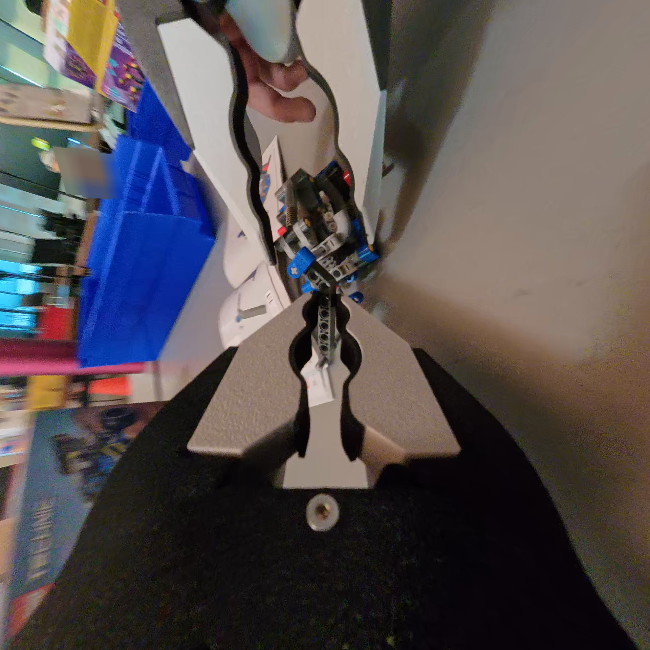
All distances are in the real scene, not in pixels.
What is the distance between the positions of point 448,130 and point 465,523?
0.182 metres

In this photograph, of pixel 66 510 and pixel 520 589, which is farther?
pixel 66 510

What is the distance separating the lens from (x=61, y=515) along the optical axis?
0.216 m

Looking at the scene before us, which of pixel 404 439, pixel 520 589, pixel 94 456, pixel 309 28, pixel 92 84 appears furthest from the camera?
pixel 92 84

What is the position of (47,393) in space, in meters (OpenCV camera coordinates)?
(-1.452, 0.361, 1.429)

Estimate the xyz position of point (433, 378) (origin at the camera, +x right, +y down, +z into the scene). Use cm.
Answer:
(3.3, 1.7, 8.4)

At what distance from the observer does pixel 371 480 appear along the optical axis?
0.163 metres

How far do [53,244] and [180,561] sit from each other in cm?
429.4

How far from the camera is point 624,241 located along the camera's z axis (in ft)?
0.330

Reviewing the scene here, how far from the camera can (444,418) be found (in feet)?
0.237

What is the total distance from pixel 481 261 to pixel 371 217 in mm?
59

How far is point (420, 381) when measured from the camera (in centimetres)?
8.3

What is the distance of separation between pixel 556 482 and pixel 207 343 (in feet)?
1.111

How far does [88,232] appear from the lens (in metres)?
2.492

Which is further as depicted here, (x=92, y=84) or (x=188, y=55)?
(x=92, y=84)

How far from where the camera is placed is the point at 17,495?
0.217m

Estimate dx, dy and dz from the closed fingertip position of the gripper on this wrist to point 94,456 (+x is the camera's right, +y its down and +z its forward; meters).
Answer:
(-0.222, 0.141, 0.110)

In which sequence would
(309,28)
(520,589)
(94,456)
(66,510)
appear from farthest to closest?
(94,456) → (66,510) → (309,28) → (520,589)

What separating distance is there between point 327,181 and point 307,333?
10.9 centimetres

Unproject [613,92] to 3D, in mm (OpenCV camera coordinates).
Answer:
(112, -90, 106)

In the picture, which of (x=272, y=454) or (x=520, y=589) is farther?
(x=272, y=454)

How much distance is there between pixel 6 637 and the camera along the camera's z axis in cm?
16.0

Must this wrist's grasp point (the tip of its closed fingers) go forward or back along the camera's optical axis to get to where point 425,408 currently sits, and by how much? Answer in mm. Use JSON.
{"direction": "back", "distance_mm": 78}

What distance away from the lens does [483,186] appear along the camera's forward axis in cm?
13.6

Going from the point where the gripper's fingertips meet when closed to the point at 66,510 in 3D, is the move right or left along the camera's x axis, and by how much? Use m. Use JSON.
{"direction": "left", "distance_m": 0.209}

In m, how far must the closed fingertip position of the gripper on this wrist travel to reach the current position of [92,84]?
0.635

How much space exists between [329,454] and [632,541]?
0.457 ft
